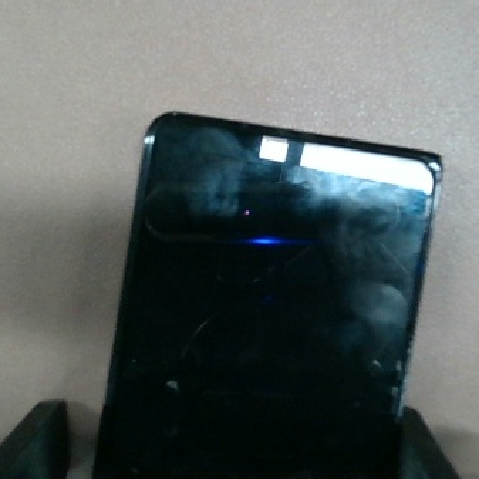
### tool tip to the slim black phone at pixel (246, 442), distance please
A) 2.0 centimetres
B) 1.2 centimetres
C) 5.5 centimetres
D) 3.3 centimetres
D)

